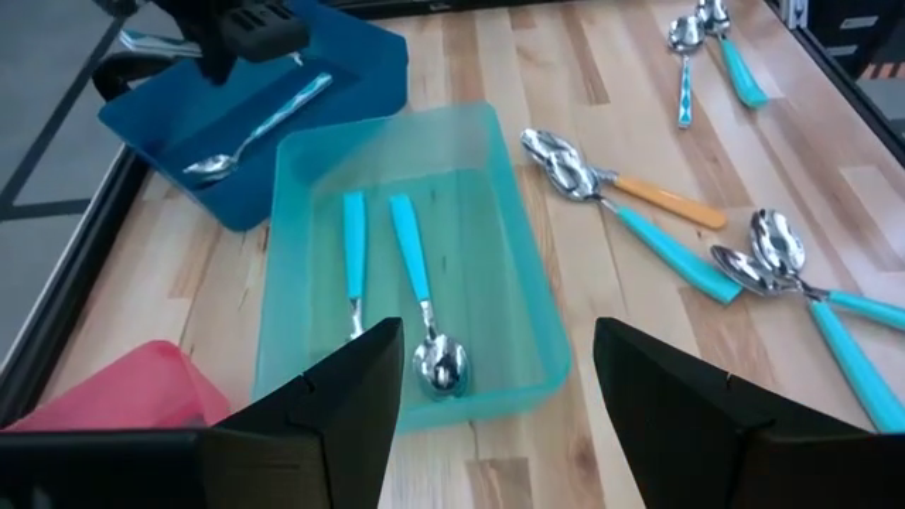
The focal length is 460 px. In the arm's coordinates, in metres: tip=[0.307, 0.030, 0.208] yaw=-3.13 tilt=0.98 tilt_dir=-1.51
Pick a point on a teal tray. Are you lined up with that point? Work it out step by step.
Teal tray: at (523, 269)
Spot straight below the gripper: (500, 492)
Offset right in the picture ~ 0.027 m
Offset up in the picture ~ 0.151 m
Picture right, in the arm's axes = (cos(yaw), sin(yaw)) = (cos(-3.13), sin(-3.13)) = (-1.000, -0.012)
Picture up, in the arm's axes = (-sin(yaw), cos(yaw)) = (0.012, -1.000)
Move = offset right * picture right + offset up * picture up = 0.027 * (-1.000, -0.012) + 0.151 * (0.012, -1.000) = (-0.025, -0.151) m
New position = tip + move = (0.307, 0.030) + (-0.025, -0.151) = (0.282, -0.121) m
Distance to move = sqrt((-0.025)**2 + (-0.151)**2) = 0.153 m
Lined up (within 0.02 m)? 0.153 >= 0.02, so no
